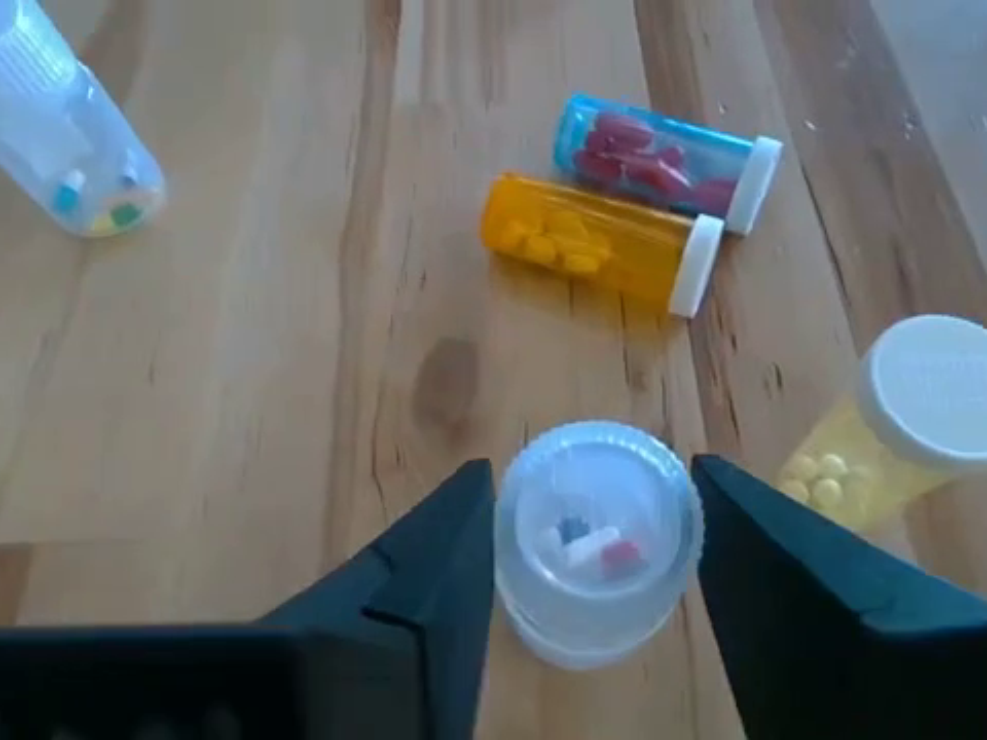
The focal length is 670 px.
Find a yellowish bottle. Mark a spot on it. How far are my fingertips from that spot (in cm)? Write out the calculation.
Where the fingertips would meet: pixel (599, 483), depth ≈ 10.9 cm
Yellowish bottle: pixel (619, 245), depth ≈ 17.5 cm
Ahead = object depth - fingertip depth = 17.5 - 10.9 = 6.6 cm
Right of the fingertips ≈ 1.2 cm
Down from the fingertips ≈ -5.1 cm
Total distance = √(ahead² + right² + down²) = √(6.6² + 1.2² + (-5.1)²) = 8.4 cm
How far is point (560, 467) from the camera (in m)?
0.099
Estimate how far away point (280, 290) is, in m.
0.191
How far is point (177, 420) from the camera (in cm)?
17.2
